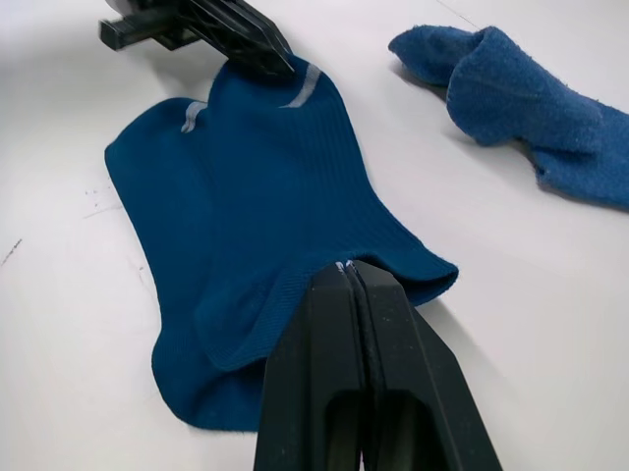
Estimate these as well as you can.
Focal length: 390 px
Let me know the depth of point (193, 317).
About 15.2 centimetres.
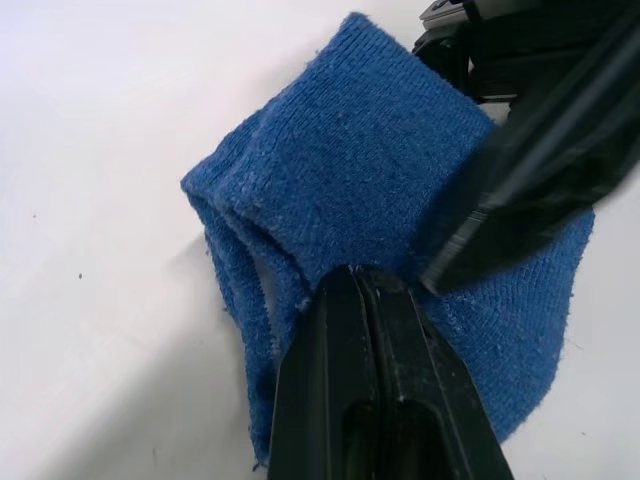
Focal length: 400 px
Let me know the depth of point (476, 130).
About 10.0 centimetres.
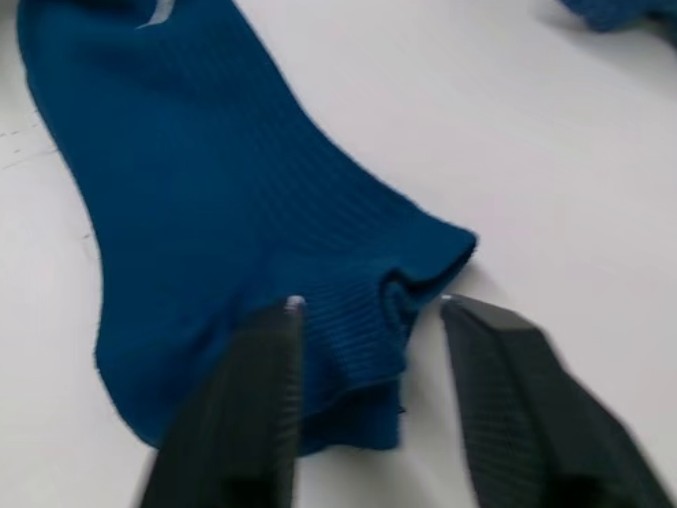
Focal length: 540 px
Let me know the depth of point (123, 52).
About 18.9 centimetres.
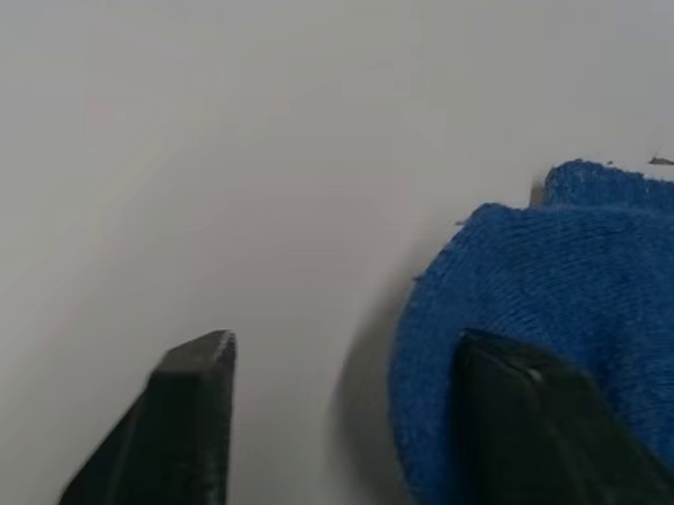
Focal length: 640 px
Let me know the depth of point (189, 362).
About 8.0 centimetres.
